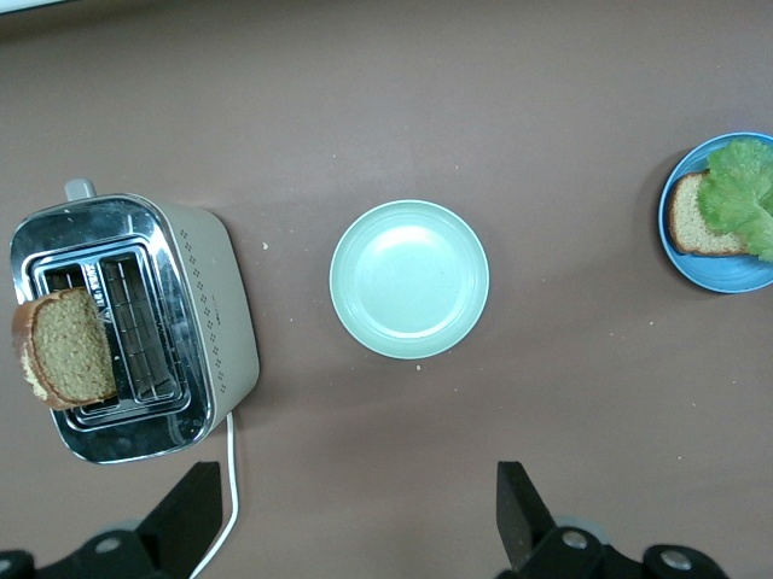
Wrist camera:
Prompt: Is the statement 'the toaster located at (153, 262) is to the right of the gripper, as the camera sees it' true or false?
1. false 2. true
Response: 1.

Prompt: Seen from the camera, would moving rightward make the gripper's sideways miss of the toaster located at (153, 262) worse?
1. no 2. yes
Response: 2.

